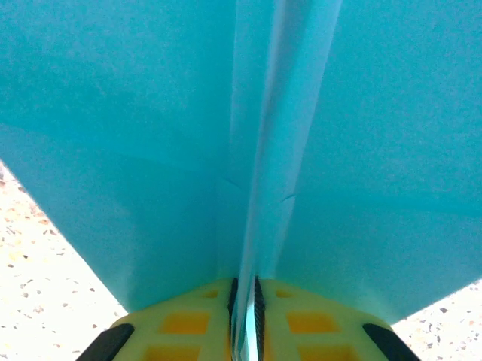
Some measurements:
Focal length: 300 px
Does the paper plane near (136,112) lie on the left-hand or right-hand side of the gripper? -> left
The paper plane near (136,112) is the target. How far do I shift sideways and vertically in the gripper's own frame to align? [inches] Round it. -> left: 1 and up: 2
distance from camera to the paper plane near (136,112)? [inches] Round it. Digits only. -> 3
